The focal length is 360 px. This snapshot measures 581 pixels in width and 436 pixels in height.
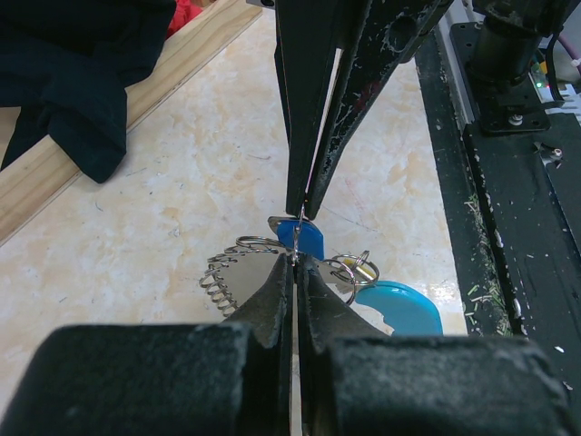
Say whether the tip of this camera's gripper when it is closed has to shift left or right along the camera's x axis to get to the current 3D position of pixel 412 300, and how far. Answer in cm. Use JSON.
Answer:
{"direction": "right", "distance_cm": 5.0}

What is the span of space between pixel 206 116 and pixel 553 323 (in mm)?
411

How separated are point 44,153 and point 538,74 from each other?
56.0 centimetres

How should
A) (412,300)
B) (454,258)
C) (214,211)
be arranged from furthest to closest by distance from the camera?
(214,211)
(454,258)
(412,300)

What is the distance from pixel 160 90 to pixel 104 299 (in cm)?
26.6

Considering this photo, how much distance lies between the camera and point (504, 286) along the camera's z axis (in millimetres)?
306

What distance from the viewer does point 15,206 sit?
36.0 cm

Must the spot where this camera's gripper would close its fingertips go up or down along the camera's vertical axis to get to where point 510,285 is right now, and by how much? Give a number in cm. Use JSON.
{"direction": "down", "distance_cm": 3.8}

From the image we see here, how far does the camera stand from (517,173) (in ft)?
1.148

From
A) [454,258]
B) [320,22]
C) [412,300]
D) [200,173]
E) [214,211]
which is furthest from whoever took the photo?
[200,173]

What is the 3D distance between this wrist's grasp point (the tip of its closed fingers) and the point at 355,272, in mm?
26

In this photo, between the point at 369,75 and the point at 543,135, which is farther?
the point at 543,135

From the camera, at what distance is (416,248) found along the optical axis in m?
0.325

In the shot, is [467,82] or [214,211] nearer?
[214,211]

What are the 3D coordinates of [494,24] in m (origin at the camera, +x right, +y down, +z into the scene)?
(0.204, -0.200, 0.360)

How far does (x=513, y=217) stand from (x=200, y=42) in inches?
16.83

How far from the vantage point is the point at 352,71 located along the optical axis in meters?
0.109

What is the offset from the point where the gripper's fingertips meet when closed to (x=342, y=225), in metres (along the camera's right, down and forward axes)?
(0.045, -0.012, 0.194)

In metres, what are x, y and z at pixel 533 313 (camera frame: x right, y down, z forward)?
(0.193, 0.077, 0.284)

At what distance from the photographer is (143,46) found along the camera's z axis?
40.6 centimetres

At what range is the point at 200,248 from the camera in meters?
0.345

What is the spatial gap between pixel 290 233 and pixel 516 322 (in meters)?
0.238

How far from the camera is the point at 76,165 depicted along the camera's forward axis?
39.5cm

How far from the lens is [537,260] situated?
305mm

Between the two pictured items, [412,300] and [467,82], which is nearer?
[412,300]

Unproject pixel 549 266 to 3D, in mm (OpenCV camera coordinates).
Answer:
(219, 41, 301)

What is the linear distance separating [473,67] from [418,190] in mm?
183
